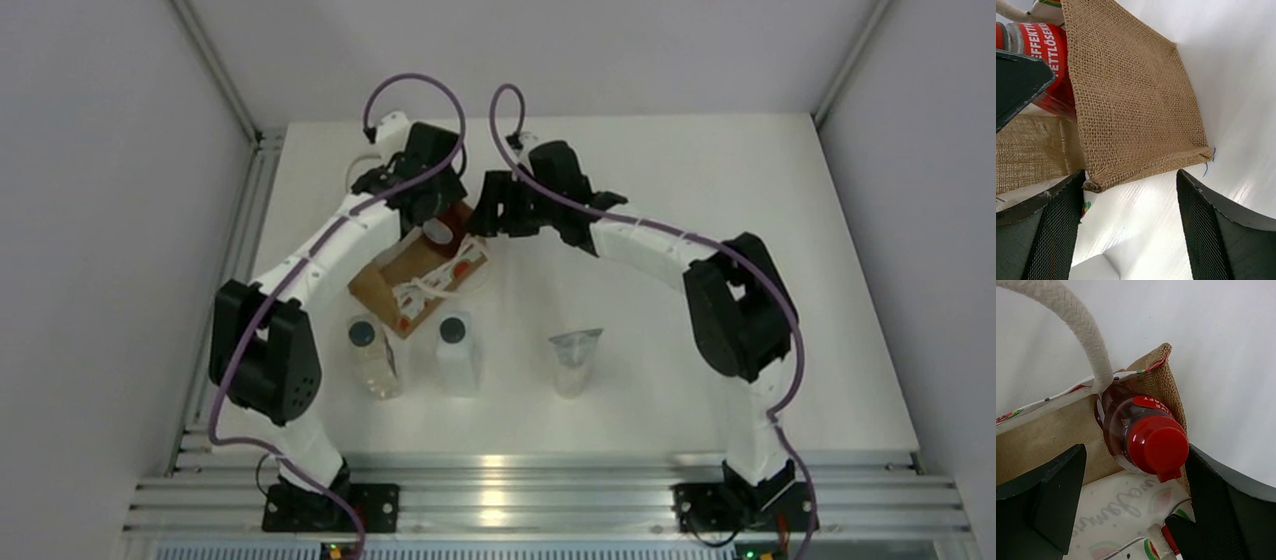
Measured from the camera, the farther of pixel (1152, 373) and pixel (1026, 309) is pixel (1026, 309).
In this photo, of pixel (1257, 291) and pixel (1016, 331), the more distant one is pixel (1257, 291).
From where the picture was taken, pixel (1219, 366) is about three hundred thirty millimetres away.
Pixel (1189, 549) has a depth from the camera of one hundred sixty-two millimetres.
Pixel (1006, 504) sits sixty-one millimetres from the camera.
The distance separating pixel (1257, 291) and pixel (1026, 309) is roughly three hundred twenty-six millimetres.
